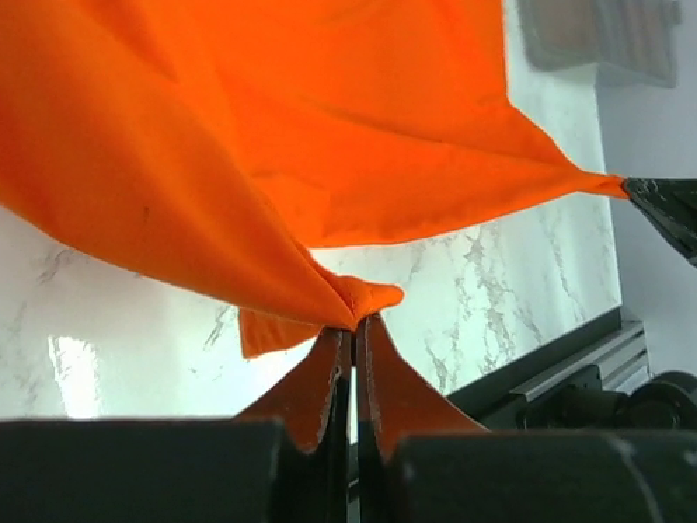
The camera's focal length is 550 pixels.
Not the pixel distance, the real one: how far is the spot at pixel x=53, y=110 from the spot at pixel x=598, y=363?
roughly 66.8 centimeters

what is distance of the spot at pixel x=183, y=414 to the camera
Around 29.7 centimeters.

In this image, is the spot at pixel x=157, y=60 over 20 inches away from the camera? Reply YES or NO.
NO

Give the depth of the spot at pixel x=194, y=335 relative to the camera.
Approximately 30.4 centimeters.

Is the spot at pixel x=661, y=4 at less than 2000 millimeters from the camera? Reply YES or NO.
YES

